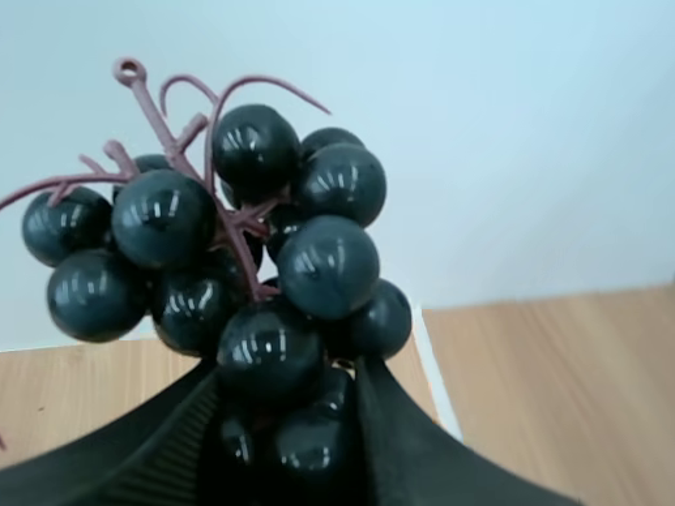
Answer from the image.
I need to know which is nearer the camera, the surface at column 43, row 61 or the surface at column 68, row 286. the surface at column 68, row 286
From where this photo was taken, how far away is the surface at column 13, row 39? 235 millimeters
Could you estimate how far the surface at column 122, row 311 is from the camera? 109 millimeters
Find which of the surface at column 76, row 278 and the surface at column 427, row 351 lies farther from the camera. the surface at column 427, row 351
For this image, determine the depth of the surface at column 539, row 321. 435 millimeters
